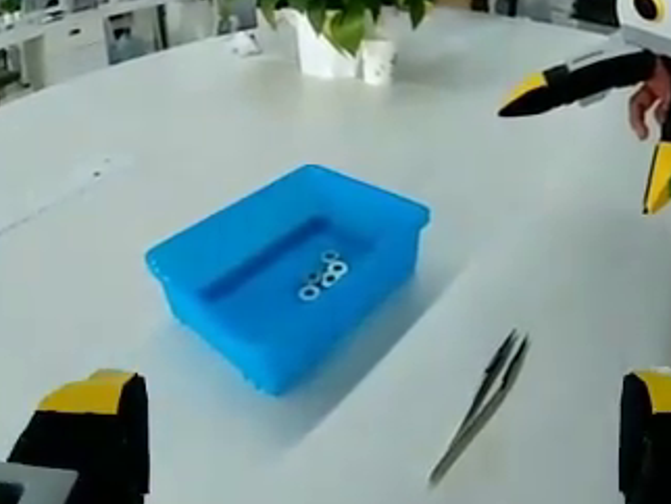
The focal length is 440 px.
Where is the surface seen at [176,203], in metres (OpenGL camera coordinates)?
(-0.161, 0.045, -0.420)

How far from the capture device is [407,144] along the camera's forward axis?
1.680 ft

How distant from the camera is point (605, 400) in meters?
0.22

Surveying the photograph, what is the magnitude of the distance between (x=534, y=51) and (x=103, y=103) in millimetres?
1029

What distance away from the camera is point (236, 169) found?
1.550 feet

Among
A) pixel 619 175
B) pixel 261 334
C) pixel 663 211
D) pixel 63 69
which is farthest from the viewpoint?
pixel 63 69

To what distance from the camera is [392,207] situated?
1.053 ft

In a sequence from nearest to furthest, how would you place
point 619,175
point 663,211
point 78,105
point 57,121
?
point 663,211 → point 619,175 → point 57,121 → point 78,105

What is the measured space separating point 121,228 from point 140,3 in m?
3.01

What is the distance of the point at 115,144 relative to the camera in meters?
0.54

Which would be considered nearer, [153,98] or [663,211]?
[663,211]

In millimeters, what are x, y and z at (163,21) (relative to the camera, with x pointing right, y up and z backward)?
(-1654, 2041, -3441)

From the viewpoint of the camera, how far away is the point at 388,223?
33.2cm

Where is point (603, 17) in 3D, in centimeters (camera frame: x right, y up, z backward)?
(337.6, 288.1, -421.8)

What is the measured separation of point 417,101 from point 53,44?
2.59 meters

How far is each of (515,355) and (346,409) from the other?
0.11 meters

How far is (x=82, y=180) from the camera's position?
0.46 m

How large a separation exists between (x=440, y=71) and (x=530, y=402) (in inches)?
27.78

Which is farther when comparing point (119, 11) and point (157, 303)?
point (119, 11)

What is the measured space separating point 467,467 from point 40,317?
31.7cm

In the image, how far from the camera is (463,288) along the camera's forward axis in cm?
31.7

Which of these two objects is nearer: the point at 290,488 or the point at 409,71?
the point at 290,488

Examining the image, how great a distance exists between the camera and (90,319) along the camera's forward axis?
294mm
